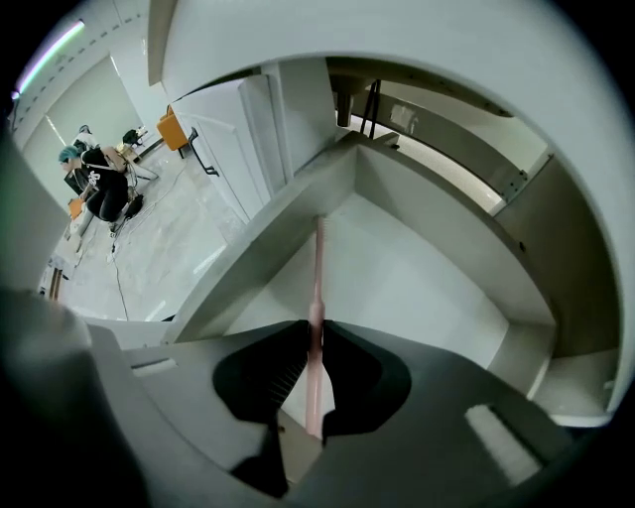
What is the distance between the thin pink stick @ x=317, y=268 and pixel x=273, y=181, measured point to point? -> 80 mm
From where this photo was taken, how far away is the thin pink stick @ x=317, y=268? -> 125 mm
what is distance between pixel x=366, y=212 and pixel x=289, y=141 -> 89 mm
Is pixel x=366, y=212 less than 60 mm from the camera? Yes or no? -> No
depth of pixel x=273, y=181 -> 110 mm
Next: pixel x=210, y=254 or pixel x=393, y=166, which is closer to the camera? -> Pixel x=393, y=166
What distance is pixel x=220, y=146 from the camera at? -> 144 mm
Quick one: depth of pixel x=289, y=141? -> 86 mm
